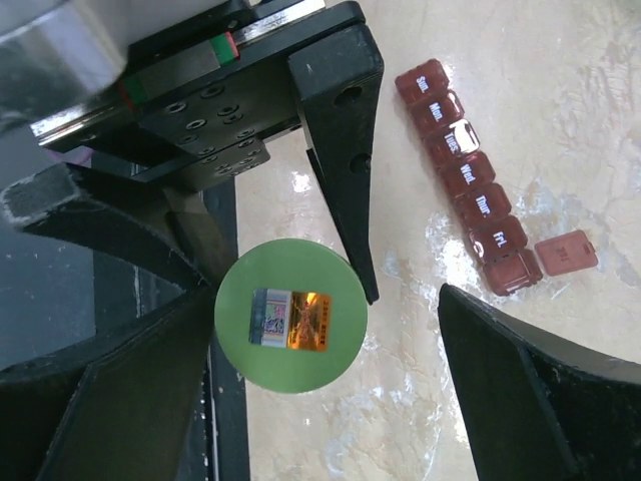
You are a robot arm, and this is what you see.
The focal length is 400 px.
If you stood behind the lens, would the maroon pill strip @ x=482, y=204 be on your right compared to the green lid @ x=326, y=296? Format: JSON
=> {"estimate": "yes"}
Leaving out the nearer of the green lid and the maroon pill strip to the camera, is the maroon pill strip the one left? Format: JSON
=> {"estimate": "yes"}
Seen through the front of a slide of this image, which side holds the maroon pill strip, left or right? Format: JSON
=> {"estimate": "right"}
